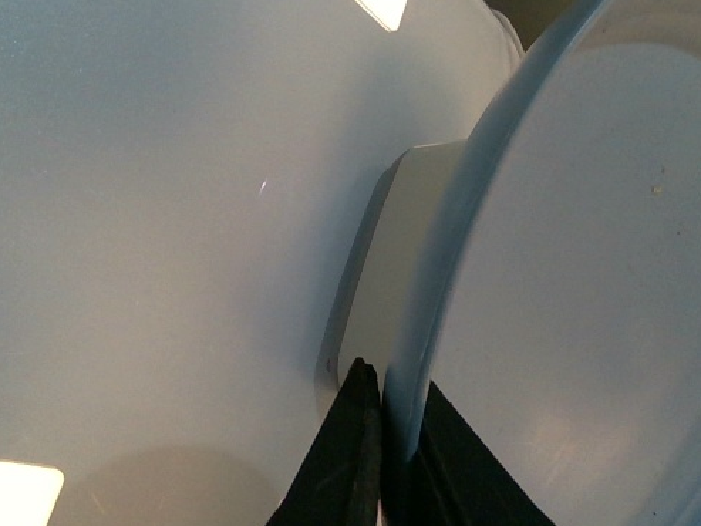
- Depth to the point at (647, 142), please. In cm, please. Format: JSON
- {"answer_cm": 14.1}
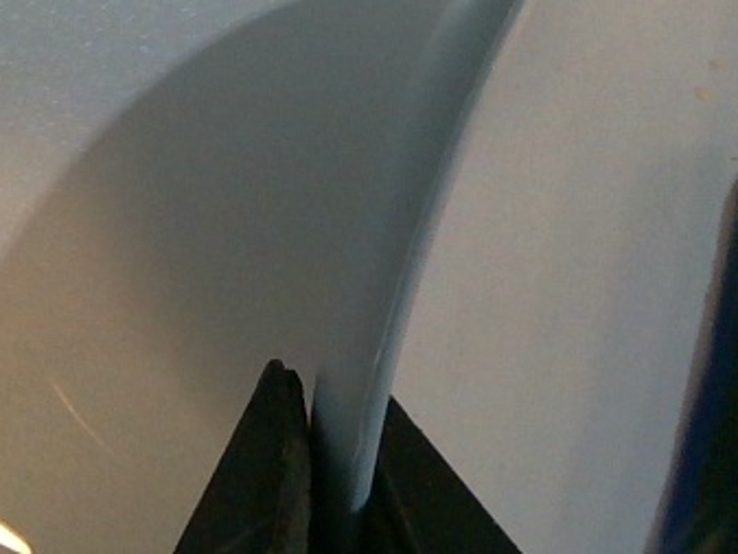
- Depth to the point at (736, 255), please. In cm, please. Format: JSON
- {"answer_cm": 16.8}
